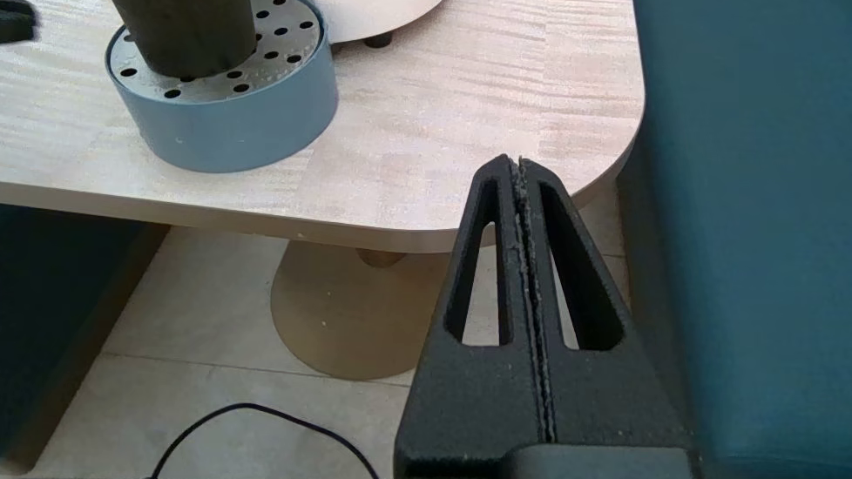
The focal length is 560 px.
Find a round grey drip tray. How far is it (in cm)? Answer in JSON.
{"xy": [226, 122], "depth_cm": 29.4}
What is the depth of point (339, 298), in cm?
110.9
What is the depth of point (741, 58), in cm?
93.3
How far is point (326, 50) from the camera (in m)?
0.33
